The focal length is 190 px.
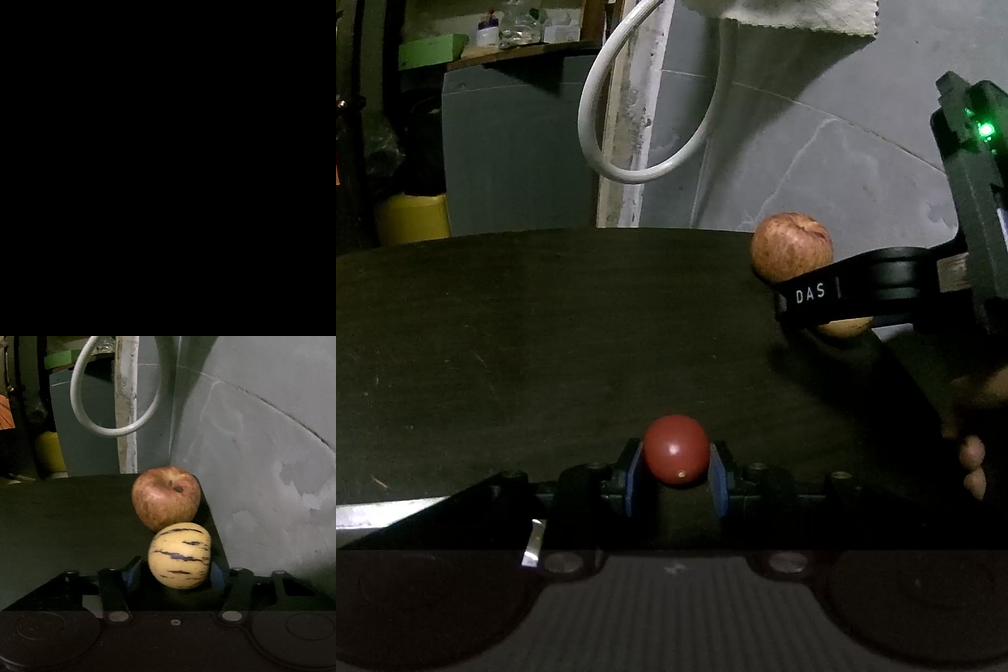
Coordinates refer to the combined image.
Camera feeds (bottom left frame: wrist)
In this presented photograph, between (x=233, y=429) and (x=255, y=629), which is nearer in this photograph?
(x=255, y=629)

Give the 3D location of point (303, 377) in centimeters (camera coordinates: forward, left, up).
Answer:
(6.9, -7.2, 7.1)

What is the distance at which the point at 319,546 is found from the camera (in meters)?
0.073

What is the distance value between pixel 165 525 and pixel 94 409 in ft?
2.626

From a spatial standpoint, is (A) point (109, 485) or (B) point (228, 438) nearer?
(B) point (228, 438)

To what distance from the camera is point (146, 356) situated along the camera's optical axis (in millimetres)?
339

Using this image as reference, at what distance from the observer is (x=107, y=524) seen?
0.657 ft

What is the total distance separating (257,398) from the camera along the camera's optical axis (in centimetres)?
11.6

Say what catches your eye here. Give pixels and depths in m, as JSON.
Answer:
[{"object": "striped melon", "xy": [179, 555], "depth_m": 0.128}, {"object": "apple", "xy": [165, 497], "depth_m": 0.164}]

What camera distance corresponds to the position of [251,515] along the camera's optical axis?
0.142 meters

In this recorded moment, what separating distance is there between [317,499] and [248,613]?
0.066 metres

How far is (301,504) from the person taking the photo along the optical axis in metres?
0.087

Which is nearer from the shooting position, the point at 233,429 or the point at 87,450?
the point at 233,429

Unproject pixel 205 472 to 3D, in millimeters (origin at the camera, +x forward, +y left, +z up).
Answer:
(246, -48, 41)

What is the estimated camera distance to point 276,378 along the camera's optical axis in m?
0.090

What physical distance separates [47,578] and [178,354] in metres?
0.448

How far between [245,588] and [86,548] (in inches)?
6.13

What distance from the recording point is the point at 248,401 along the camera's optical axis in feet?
0.422
